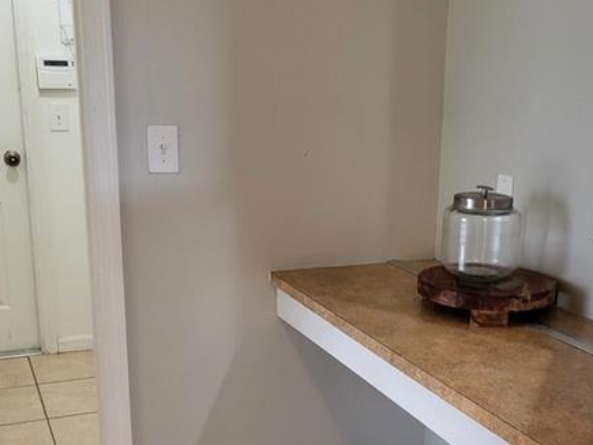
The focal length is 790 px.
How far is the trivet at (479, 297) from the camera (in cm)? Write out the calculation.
Endpoints: (417, 293), (558, 299)
Real size: about 35.4 cm
Apparent size = sqrt((558 - 417)^2 + (299 - 293)^2) = 141 px
Distance = focal length * real size / apparent size = 790 * 35.4 / 141 = 198.3 cm
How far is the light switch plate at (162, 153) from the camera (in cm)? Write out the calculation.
Endpoints: (162, 125), (163, 174)
Real size: about 12.7 cm
Apparent size = sqrt((163 - 162)^2 + (174 - 125)^2) = 49 px
Distance = focal length * real size / apparent size = 790 * 12.7 / 49 = 204.8 cm
